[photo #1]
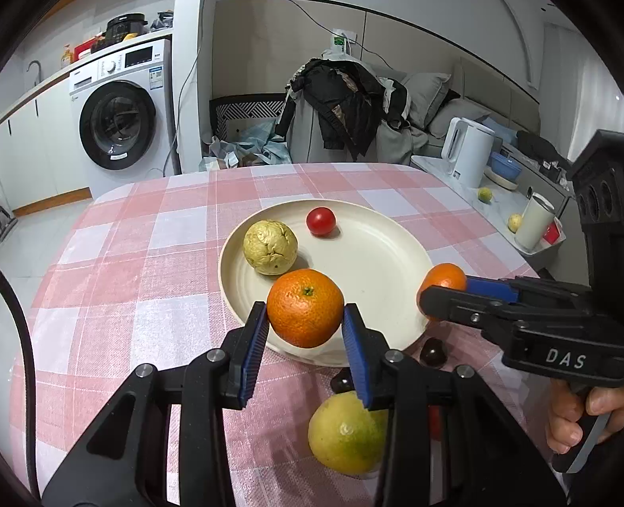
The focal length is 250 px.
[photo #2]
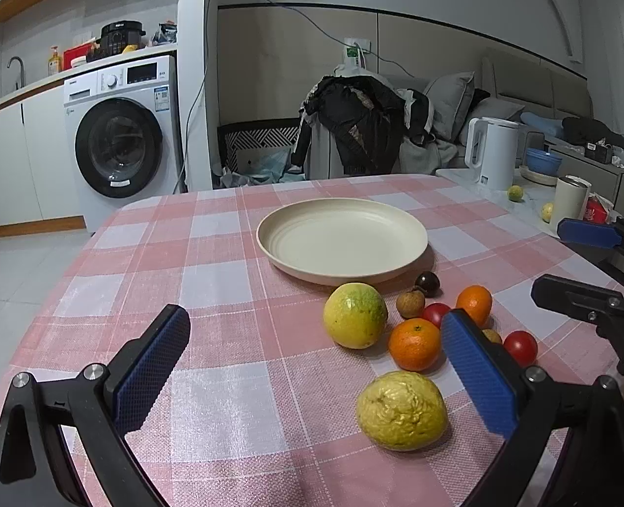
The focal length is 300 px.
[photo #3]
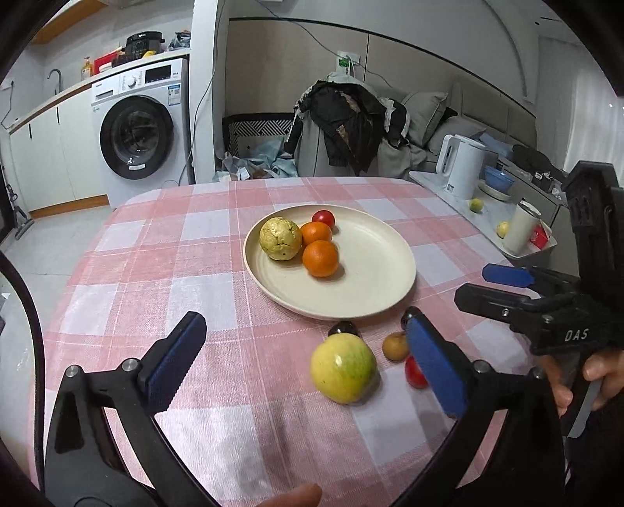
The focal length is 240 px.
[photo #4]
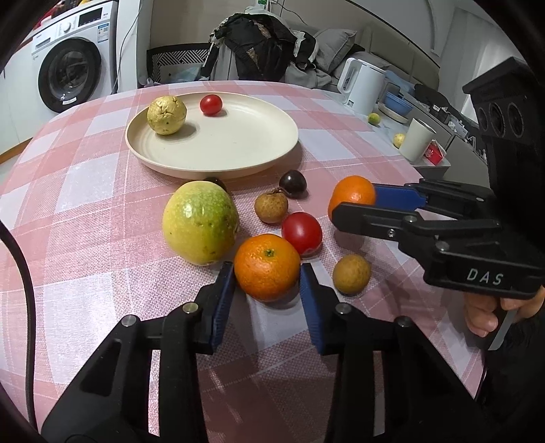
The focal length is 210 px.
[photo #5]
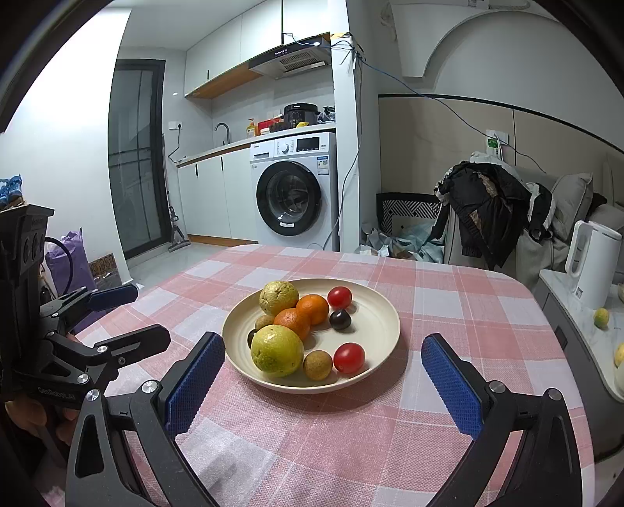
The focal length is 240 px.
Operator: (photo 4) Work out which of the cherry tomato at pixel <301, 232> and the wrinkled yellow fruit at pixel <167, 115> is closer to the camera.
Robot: The cherry tomato
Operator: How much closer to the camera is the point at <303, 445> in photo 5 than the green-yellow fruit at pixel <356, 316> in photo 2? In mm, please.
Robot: 64 millimetres
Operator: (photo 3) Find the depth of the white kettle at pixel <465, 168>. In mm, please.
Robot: Approximately 677 millimetres
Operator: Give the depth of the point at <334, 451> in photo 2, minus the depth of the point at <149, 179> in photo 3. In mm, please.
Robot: -924 millimetres
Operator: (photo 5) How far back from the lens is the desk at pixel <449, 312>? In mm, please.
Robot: Approximately 283 millimetres
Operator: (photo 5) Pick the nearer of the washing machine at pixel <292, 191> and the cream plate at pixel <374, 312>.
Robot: The cream plate
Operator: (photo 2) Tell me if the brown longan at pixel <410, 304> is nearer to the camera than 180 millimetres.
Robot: No
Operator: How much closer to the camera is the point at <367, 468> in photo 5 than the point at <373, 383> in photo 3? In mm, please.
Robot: 45 millimetres
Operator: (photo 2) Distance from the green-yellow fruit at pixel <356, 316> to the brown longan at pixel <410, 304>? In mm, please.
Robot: Approximately 62 millimetres
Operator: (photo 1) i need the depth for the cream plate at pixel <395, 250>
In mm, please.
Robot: Approximately 252 millimetres
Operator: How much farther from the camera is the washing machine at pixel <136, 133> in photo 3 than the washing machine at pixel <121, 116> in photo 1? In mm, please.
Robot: 185 millimetres
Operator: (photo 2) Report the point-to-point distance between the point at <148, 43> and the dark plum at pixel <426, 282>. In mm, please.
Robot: Approximately 1931 millimetres
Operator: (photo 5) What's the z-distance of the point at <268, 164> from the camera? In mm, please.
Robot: Approximately 1363 millimetres
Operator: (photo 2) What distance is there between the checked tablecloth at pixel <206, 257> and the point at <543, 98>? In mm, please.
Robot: Approximately 2847 millimetres
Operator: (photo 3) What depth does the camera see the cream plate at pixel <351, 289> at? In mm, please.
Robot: Approximately 248 millimetres
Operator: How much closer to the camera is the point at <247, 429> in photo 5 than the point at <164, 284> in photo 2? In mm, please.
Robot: 139 millimetres
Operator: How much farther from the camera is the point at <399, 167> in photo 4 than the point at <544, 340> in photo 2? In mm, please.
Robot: 81 millimetres
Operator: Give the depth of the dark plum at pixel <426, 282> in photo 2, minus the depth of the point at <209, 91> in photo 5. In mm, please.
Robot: -1434 millimetres
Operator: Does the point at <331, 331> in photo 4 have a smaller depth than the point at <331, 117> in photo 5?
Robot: Yes
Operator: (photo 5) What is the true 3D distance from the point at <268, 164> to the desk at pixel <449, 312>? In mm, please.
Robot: Approximately 1390 millimetres
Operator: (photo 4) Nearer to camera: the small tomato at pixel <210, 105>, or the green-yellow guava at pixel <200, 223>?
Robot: The green-yellow guava
